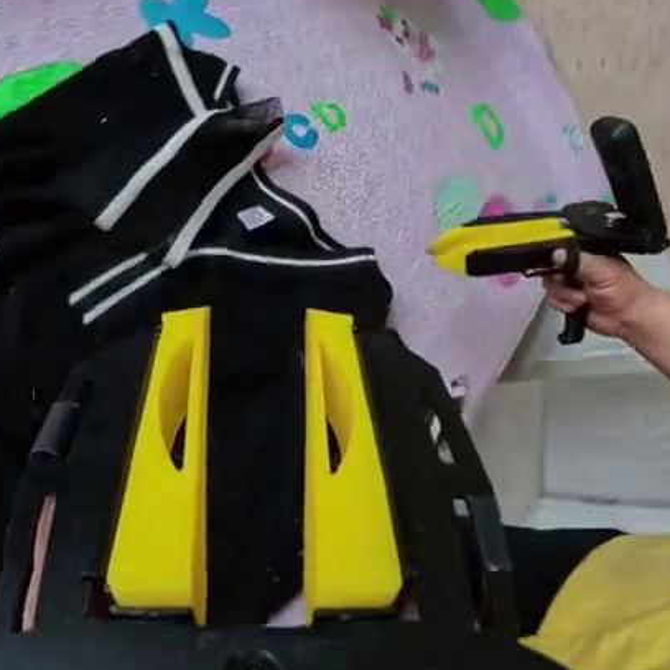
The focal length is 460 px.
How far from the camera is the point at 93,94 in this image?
1.116 feet

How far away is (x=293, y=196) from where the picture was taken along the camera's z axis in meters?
0.456

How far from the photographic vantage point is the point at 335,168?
0.485m

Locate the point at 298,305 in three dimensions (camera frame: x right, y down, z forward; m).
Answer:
(-0.034, -0.028, 0.433)

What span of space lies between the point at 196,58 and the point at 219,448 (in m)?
0.383

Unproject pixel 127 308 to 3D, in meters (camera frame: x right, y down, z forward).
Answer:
(-0.161, -0.020, 0.336)

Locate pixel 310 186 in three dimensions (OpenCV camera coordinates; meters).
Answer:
(-0.024, -0.157, 0.473)

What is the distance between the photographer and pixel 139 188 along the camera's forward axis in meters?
0.357

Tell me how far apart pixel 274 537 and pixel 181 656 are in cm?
36.5

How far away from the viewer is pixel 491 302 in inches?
25.17

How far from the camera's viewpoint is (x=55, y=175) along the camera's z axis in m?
0.314

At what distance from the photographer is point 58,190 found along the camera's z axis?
0.314 m

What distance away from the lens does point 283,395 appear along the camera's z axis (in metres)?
0.408

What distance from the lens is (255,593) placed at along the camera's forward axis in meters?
0.366

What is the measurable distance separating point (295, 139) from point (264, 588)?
0.448 meters
